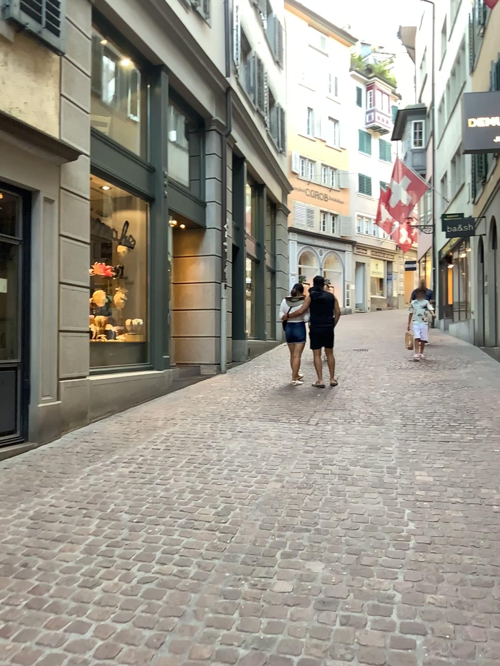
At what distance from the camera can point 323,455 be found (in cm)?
456

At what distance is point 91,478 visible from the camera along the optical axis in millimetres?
4039

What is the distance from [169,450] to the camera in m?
4.75

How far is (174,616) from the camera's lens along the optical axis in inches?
91.2

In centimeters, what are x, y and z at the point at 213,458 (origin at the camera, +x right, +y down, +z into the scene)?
(-29, 108, 454)

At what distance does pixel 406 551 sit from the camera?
111 inches

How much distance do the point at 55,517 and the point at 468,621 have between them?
2346 millimetres

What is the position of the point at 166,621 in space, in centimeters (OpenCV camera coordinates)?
(-34, 122, 228)

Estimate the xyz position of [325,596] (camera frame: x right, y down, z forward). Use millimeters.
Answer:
(336, 1185, 2432)

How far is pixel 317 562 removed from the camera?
2.74m

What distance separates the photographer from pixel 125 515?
3381 millimetres

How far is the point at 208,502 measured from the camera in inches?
141

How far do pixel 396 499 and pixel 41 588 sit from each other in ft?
7.01

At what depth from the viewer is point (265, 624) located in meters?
2.24
